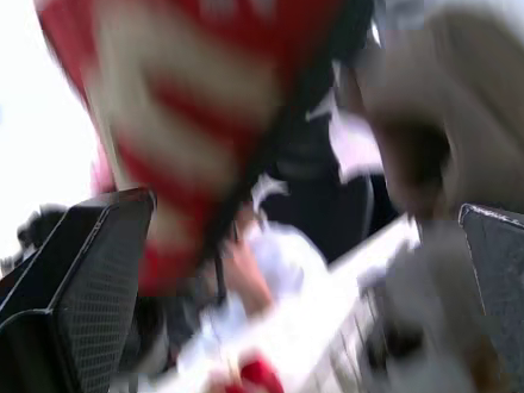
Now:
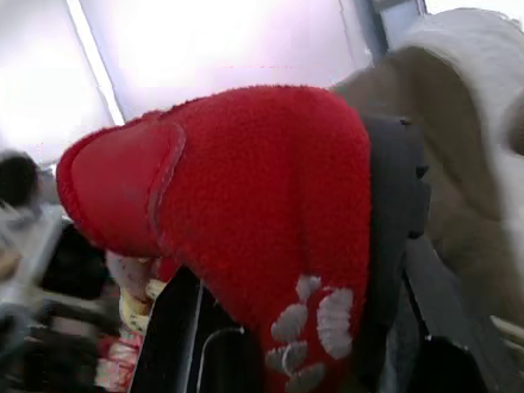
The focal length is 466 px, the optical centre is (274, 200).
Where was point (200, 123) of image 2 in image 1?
moved
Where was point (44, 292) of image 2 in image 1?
hidden
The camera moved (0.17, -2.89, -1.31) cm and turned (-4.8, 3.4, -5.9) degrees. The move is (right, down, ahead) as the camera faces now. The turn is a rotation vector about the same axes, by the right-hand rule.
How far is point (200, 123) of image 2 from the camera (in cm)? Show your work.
Match in image 1: it moved, so can't triangulate
Depth ≈ 6.3 cm
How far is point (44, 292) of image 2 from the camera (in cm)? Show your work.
Match in image 1: hidden, so can't triangulate
Depth ≈ 25.1 cm
